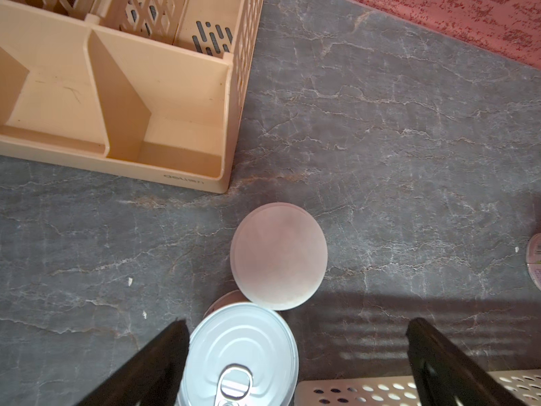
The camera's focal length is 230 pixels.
> How far to the side of the end effector does the white-topped can @ (242, 353) lie, in meters? Reply in plain English.
0.036 m to the left or so.
> How far are the pincers' tips from the basket @ (64, 66), in meters? Reply in plain English.
I'd put it at 0.237 m.
> How much more forward travel do the fingers need to be level with the white-topped can @ (242, 353), in meters? Reply in plain English.
Around 0.028 m forward.
